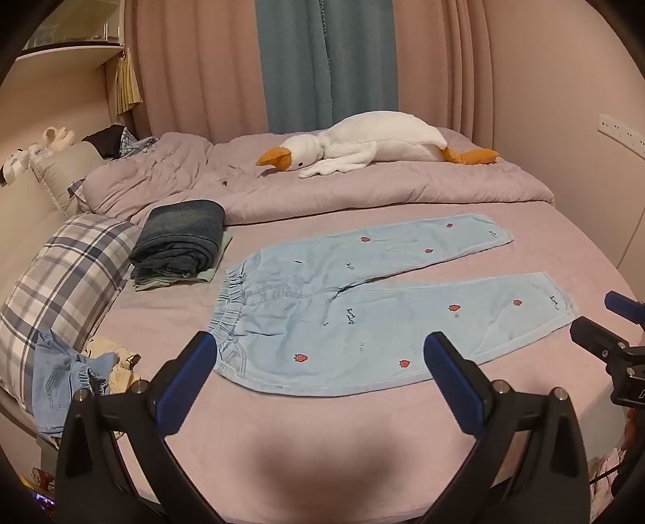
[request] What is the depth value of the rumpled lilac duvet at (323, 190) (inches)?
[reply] Approximately 25.8 inches
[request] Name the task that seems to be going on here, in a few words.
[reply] folding clothes on a bed
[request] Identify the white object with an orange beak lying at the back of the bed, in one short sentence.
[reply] It is a plush goose.
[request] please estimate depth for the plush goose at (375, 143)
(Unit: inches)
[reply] Approximately 29.4 inches
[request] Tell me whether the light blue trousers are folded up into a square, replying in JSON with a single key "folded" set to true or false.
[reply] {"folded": false}
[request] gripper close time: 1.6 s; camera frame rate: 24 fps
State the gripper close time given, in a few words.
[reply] 1.6 s
